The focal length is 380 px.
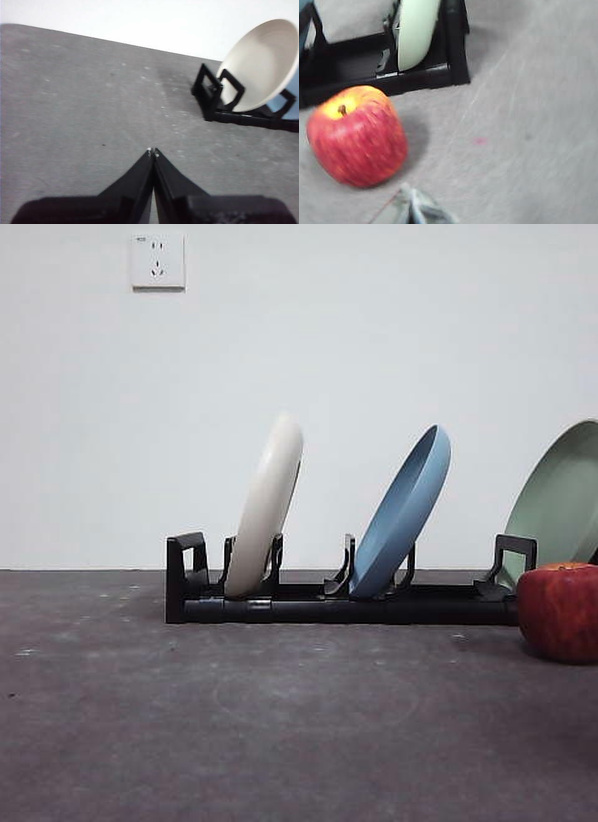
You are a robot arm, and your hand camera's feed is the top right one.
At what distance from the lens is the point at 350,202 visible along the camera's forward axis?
290 mm

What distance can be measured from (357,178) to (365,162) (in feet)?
0.055

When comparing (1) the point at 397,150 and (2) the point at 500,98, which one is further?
(2) the point at 500,98

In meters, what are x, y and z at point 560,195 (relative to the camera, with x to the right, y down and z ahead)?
(0.072, 0.054, 0.257)

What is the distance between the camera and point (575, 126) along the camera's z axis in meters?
0.302

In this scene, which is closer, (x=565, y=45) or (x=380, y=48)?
(x=565, y=45)

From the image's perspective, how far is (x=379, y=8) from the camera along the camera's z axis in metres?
0.597

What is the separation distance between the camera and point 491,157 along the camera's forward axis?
0.296 m

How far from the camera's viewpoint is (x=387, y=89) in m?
0.389

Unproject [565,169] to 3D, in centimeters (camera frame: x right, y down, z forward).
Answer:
(8.0, 3.9, 27.2)

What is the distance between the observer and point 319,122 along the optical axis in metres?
0.272

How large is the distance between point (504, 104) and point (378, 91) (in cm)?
11.5

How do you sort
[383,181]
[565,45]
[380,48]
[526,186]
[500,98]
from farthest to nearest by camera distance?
[380,48]
[565,45]
[500,98]
[383,181]
[526,186]

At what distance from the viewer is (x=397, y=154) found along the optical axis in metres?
0.284

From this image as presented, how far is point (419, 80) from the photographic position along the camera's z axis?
0.382 m

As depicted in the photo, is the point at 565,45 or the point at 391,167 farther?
the point at 565,45

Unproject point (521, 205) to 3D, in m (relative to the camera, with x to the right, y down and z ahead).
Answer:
(0.048, 0.061, 0.256)

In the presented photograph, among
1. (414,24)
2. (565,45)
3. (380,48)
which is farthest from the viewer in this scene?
(380,48)

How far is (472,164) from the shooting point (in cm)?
29.4

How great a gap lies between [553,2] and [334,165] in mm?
334

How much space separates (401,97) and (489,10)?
0.185m

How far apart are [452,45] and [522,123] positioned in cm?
10.3

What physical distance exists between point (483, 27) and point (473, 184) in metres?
0.240
